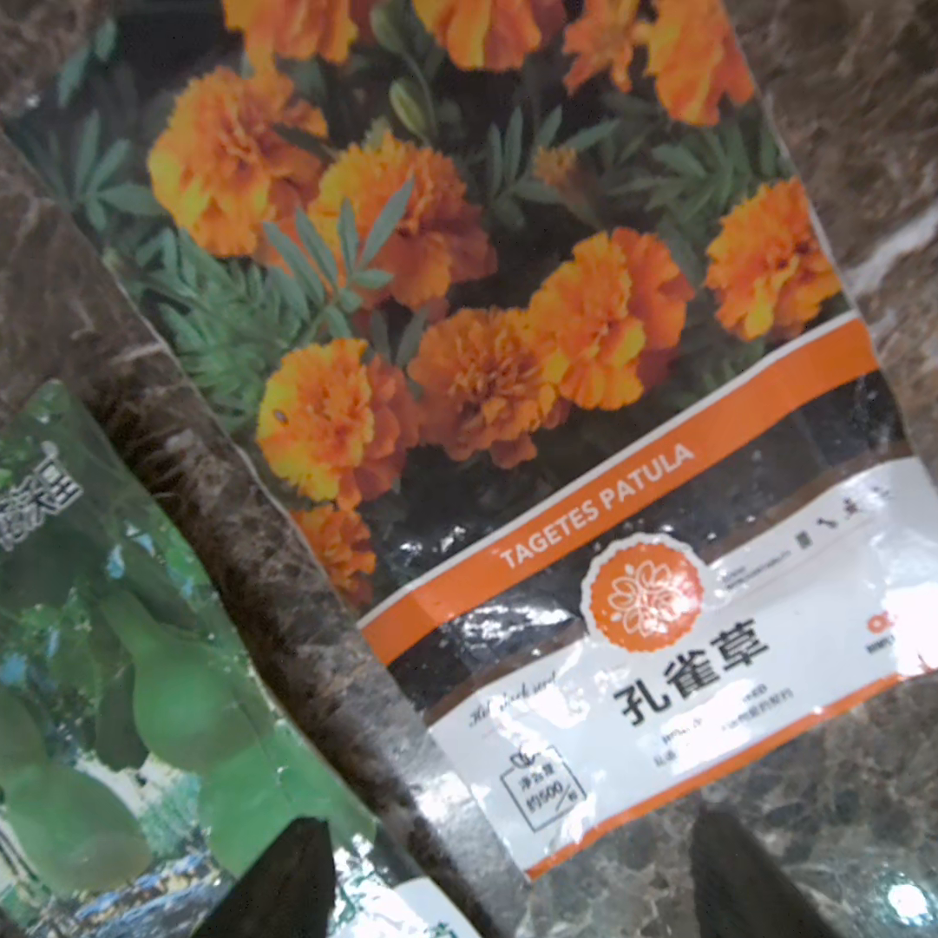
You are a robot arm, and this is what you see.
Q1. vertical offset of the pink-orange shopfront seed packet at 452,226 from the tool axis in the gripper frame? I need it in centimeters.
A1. 8.4 up

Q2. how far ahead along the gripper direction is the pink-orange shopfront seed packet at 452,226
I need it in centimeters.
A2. 5.6

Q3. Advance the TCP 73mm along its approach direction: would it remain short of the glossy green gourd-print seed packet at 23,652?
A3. no

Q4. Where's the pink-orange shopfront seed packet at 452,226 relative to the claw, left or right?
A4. left

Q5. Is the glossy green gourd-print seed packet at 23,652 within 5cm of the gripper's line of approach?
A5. no

